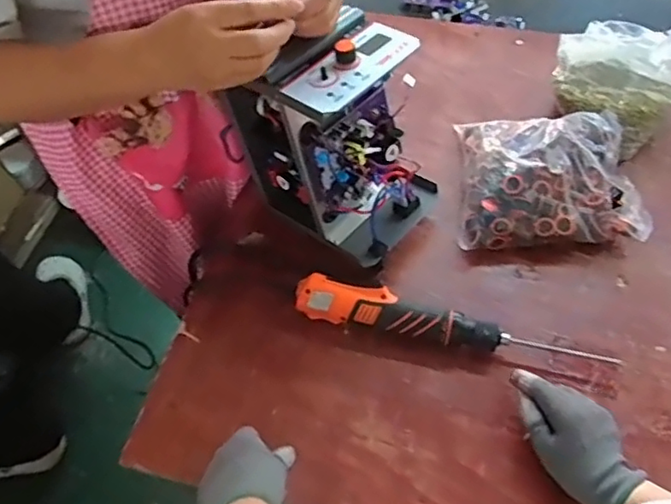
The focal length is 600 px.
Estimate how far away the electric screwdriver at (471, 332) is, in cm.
67.4
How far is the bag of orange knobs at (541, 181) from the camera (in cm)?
78.8
